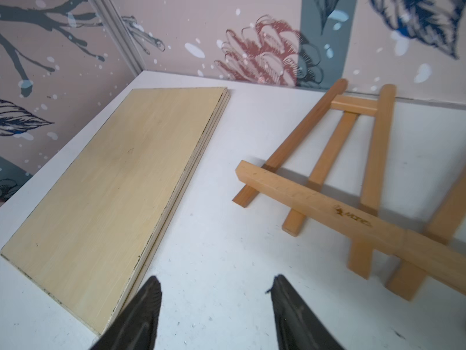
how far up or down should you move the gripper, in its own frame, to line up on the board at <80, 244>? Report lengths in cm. Down by 16.0 centimetres.
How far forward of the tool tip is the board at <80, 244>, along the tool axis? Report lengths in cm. 18.0 centimetres.
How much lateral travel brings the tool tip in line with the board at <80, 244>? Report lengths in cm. Left by 23.0 centimetres.
